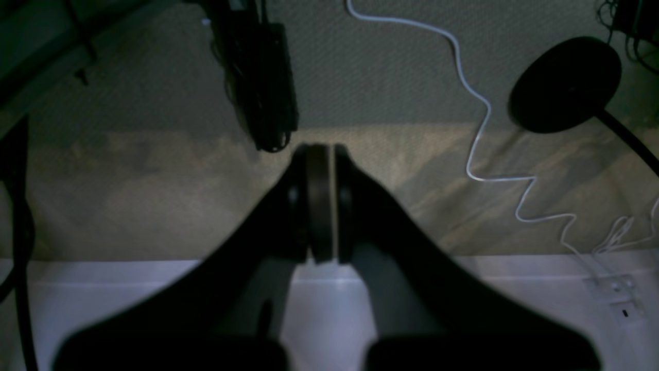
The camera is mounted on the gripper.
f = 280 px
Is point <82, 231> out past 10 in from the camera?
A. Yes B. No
A
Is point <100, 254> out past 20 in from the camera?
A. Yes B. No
A
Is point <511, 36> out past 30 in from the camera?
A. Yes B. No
B
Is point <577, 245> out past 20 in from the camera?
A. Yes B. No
A
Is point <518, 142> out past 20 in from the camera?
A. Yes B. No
A
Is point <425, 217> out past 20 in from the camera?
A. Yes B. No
A
